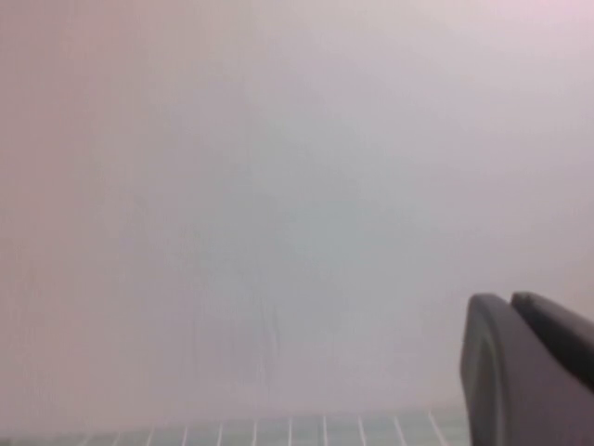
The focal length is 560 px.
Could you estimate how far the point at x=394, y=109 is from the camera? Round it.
67 centimeters
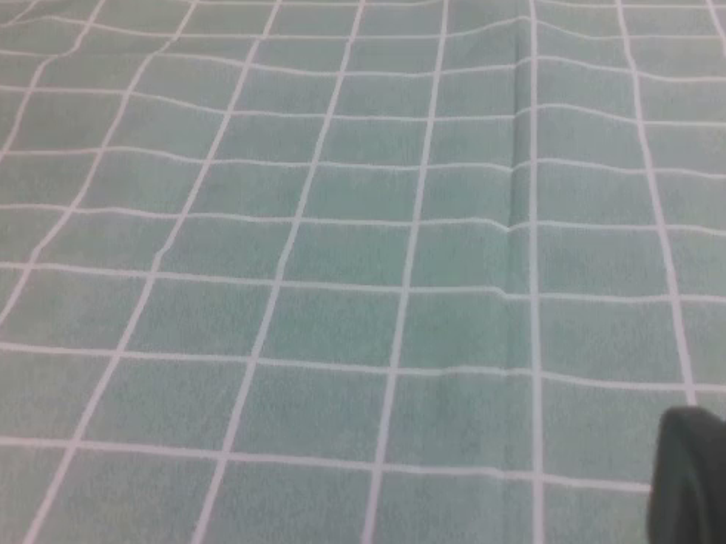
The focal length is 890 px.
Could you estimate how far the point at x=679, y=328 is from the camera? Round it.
30 centimeters
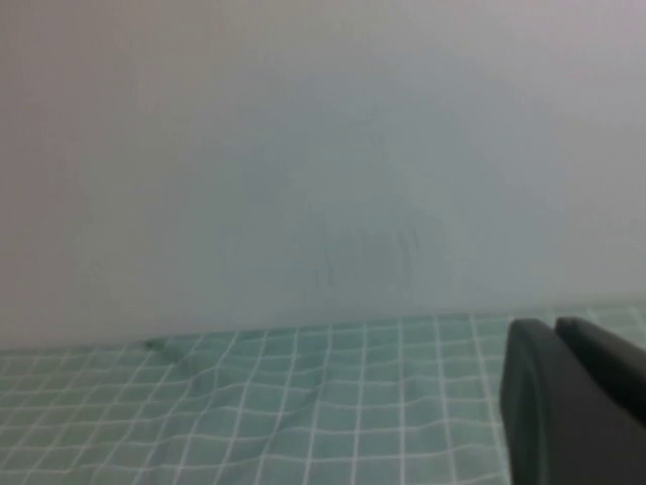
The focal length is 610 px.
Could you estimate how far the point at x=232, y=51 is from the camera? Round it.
71 centimeters
